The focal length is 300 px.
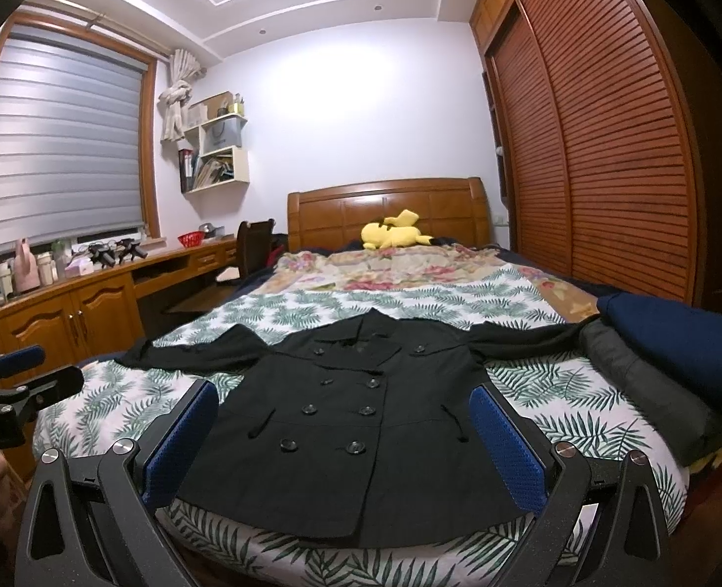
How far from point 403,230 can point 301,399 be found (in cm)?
160.8

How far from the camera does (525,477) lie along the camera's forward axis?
2.63 inches

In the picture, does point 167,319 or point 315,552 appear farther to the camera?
point 167,319

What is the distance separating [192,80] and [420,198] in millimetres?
2326

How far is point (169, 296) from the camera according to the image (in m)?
1.535

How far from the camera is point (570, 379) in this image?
42.4 centimetres

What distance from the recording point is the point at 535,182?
51.77 inches

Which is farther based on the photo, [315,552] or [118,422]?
[118,422]

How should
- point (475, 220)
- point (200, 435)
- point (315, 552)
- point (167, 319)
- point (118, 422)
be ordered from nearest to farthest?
point (200, 435) < point (315, 552) < point (118, 422) < point (167, 319) < point (475, 220)

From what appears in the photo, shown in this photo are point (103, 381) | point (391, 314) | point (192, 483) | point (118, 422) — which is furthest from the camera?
point (391, 314)

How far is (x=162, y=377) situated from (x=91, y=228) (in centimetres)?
148.7

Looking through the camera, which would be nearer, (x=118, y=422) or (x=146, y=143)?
(x=118, y=422)

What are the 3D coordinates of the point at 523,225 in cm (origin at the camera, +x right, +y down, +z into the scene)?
(96.0, -39.6, 157.9)

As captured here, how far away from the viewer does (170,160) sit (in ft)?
6.188

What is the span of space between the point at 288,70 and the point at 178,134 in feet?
3.380

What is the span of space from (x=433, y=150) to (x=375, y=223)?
735mm

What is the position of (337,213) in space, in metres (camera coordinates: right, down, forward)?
(-0.167, -0.578, 2.135)

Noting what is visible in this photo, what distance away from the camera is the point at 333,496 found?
0.263m

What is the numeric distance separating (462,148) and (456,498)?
226.7 cm

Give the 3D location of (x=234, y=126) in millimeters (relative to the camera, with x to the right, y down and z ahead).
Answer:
(-964, -1303, 1954)

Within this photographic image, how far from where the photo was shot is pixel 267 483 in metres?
0.283

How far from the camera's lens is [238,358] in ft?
2.001

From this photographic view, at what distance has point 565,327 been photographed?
1.703 ft
